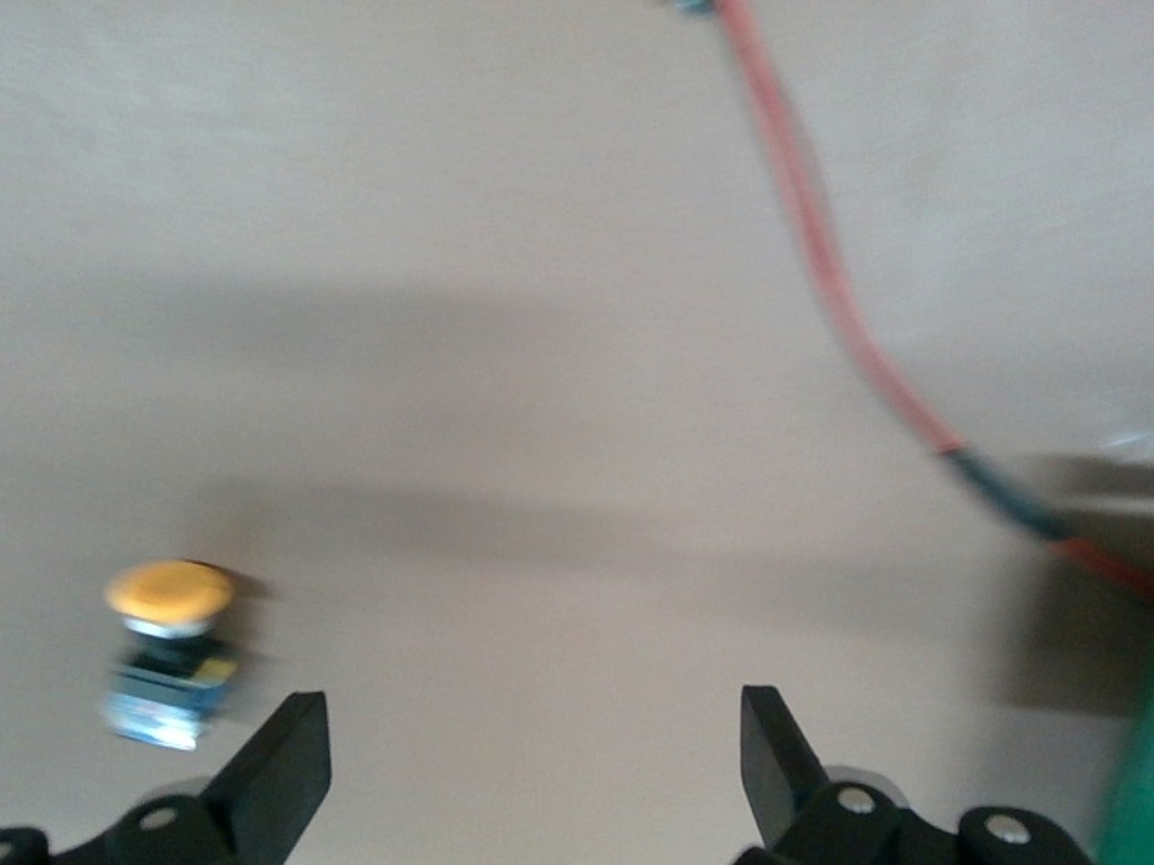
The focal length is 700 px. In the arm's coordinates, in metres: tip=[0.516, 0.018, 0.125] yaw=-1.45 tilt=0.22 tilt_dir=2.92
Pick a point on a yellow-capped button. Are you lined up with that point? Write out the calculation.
Yellow-capped button: at (163, 593)
Where the gripper would land: (581, 495)
Error right in the image ~ -0.176 m
Error up in the image ~ -0.035 m
Image right, in the arm's axes = (cos(yaw), sin(yaw)) = (cos(-1.45), sin(-1.45)) = (0.121, -0.993)
Image up, in the arm's axes = (-sin(yaw), cos(yaw)) = (0.993, 0.121)
Move = error right * image right + error up * image up = -0.176 * (0.121, -0.993) + (-0.035) * (0.993, 0.121) = (-0.056, 0.171) m
Target = tip + move = (0.516, 0.018) + (-0.056, 0.171) = (0.460, 0.189) m
Distance to move = sqrt((-0.056)**2 + 0.171**2) = 0.180 m
Lined up (within 0.02 m)? 0.180 >= 0.02, so no
